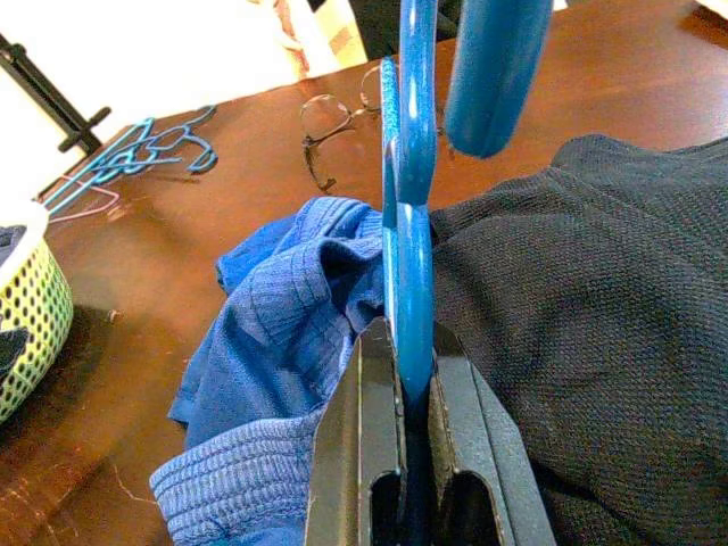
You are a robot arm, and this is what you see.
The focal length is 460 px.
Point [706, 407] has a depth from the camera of 7.8 cm.
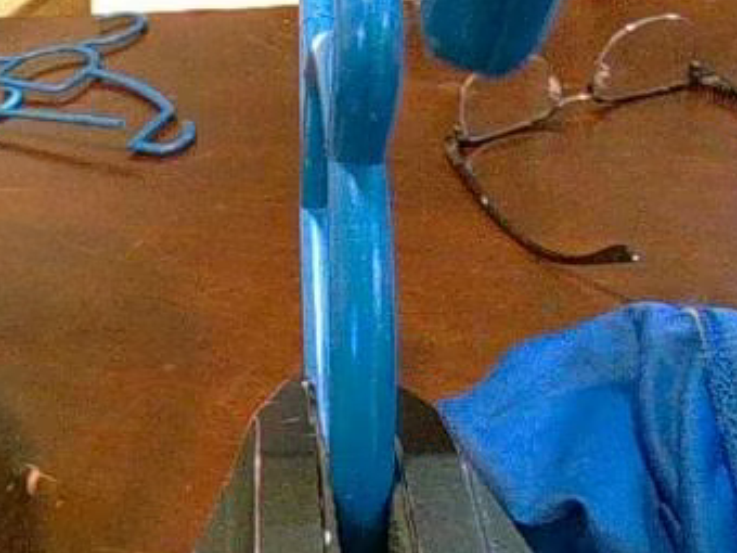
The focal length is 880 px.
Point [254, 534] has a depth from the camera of 7.7 cm.
